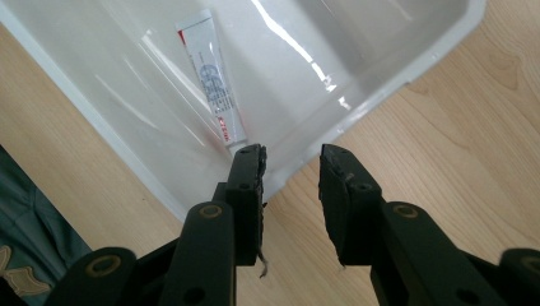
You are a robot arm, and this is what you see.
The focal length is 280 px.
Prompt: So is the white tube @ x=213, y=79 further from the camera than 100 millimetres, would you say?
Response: Yep

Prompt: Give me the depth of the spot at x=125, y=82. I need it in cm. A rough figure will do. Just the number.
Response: 25

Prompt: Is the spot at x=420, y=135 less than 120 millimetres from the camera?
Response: Nope

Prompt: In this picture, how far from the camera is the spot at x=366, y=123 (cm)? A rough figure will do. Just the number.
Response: 25

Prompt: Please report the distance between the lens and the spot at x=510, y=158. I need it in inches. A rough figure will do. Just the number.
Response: 10

